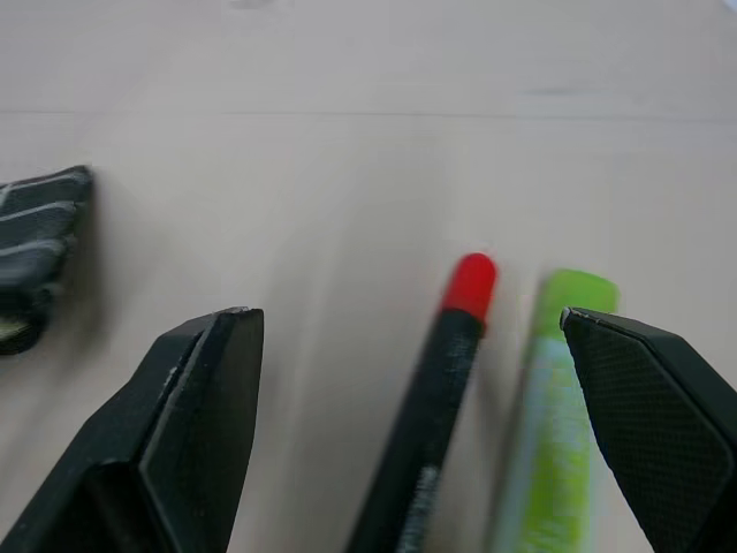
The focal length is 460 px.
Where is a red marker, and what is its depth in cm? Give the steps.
Position in the image: (431, 402)
Edges: (404, 399), (457, 419)
Apparent size = √((457 - 404)² + (419 - 399)²) = 57 px
True size ≈ 1.6 cm
Depth = focal length · true size / apparent size = 460 · 1.6 / 57 = 12.9 cm
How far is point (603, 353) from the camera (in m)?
0.085
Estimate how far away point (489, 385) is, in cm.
15.0
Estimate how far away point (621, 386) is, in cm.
7.9
